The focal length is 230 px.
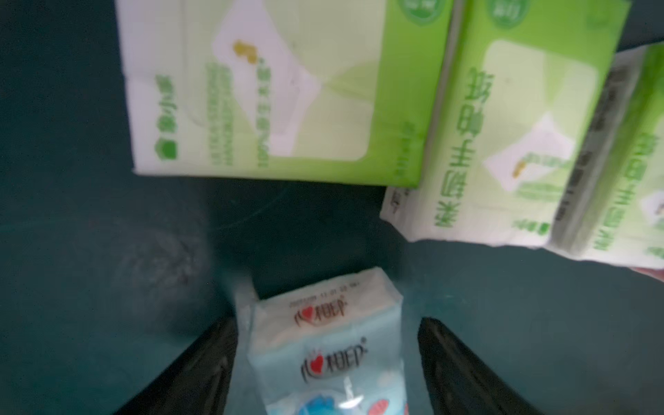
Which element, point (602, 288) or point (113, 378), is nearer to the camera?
point (113, 378)

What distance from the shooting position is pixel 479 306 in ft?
0.388

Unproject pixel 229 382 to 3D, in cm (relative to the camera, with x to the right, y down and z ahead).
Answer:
(-4.0, 6.9, 9.4)

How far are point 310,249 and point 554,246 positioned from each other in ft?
0.327

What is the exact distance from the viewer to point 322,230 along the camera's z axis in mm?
92

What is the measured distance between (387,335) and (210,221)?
7.1 cm

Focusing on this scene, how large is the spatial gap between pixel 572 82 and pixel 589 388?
208mm

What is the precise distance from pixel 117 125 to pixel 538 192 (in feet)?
0.426

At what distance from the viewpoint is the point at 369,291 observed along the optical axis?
0.282 ft

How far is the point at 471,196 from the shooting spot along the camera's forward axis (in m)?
0.067

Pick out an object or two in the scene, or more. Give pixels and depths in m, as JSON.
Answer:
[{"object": "teal packet", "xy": [323, 359], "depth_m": 0.073}]

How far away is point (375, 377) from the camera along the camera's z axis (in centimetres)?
7.9

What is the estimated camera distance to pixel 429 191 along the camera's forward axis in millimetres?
66

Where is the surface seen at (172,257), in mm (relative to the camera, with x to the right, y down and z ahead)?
(-56, 19, 83)

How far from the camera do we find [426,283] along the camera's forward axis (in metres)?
0.108

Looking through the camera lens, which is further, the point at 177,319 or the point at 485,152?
the point at 177,319

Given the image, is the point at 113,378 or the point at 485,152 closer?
the point at 485,152

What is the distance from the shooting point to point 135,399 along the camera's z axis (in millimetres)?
59
